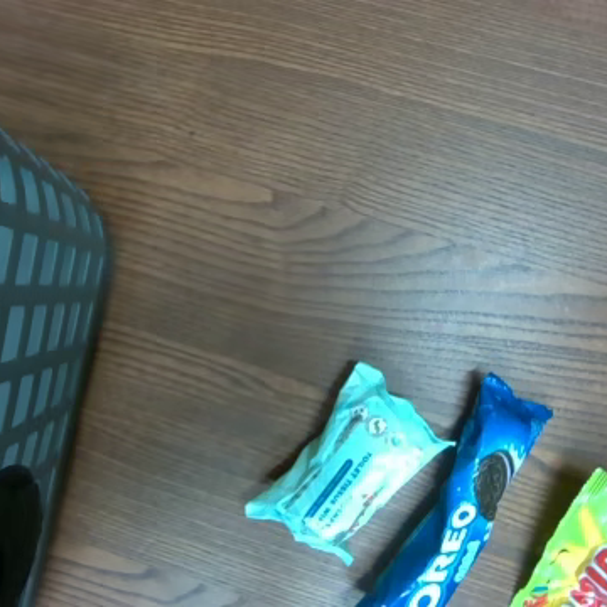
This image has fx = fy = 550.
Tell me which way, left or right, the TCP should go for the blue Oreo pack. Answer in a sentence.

The blue Oreo pack is positioned to the gripper's right.

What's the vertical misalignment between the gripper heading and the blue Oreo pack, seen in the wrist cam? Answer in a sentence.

Looking through the wrist camera, the vertical separation between the gripper's forward line and the blue Oreo pack is 229 millimetres down.

